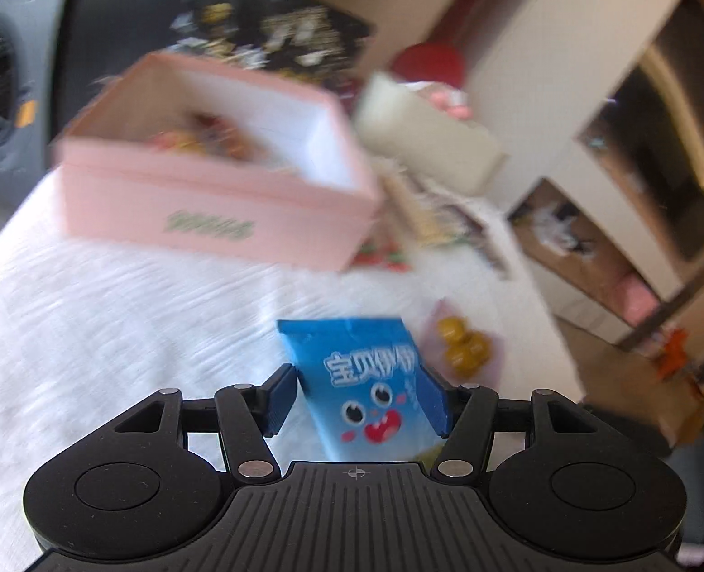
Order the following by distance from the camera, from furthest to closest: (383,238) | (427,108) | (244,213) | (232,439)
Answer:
(427,108) > (383,238) > (244,213) > (232,439)

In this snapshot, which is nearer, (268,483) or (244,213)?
(268,483)

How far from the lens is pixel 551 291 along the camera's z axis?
4.910 ft

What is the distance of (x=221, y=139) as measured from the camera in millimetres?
230

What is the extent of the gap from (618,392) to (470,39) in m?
2.084

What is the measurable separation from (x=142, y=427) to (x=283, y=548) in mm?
56

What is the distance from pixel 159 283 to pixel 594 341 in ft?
7.723

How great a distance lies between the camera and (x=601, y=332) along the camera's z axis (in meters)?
1.763

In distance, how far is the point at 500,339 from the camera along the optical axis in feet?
0.946

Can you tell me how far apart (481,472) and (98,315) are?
6.96 inches

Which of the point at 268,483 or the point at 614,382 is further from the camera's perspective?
the point at 614,382

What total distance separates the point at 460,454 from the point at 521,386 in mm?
235

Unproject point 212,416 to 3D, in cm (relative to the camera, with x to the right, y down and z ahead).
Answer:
(-4.0, 3.7, 8.6)

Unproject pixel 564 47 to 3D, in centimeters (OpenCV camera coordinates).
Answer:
(65.6, -74.4, 69.7)

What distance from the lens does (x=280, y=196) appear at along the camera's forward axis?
0.579 feet

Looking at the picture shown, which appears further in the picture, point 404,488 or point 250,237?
point 250,237

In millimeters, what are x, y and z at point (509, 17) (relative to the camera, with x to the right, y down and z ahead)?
(468, -807, 692)

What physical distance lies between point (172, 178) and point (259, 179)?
0.046 metres

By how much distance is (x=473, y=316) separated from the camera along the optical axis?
11.46 inches

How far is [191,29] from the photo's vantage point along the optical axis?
28.4 centimetres

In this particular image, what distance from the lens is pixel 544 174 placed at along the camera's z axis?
104.8 cm

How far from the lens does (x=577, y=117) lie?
34.14 inches

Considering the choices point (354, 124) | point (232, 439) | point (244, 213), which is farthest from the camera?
point (354, 124)
